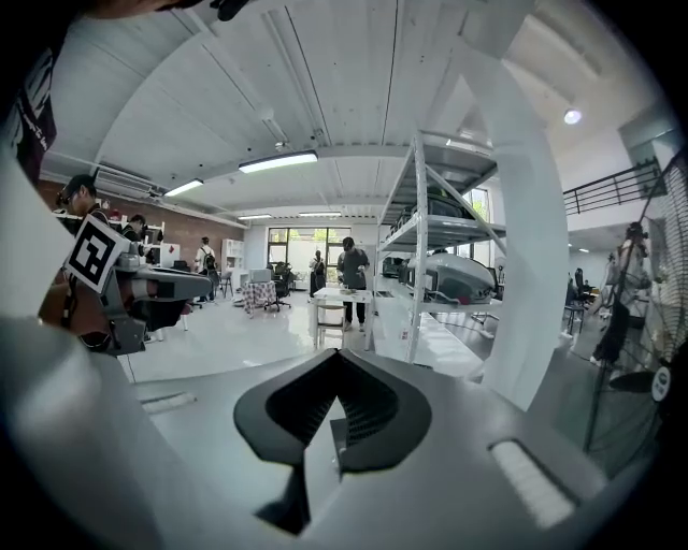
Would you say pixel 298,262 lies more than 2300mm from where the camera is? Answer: yes
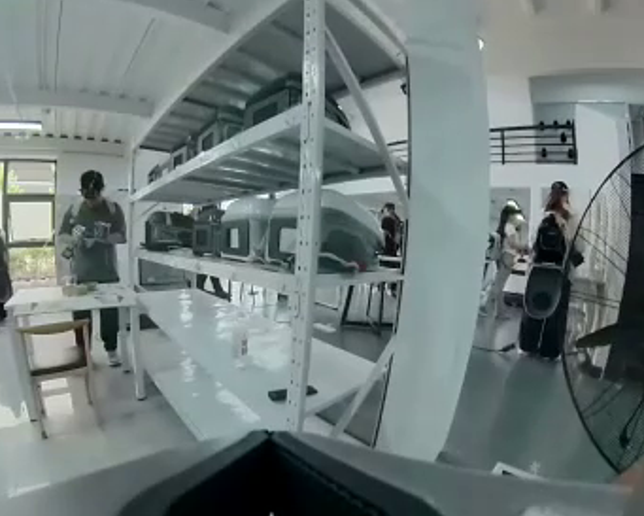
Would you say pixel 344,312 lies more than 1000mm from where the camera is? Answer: yes
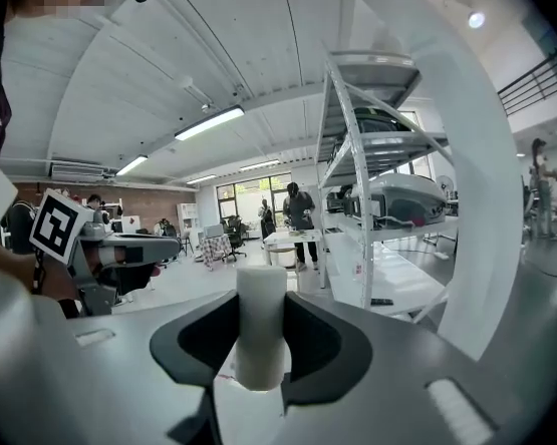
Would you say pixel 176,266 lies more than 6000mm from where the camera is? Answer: no
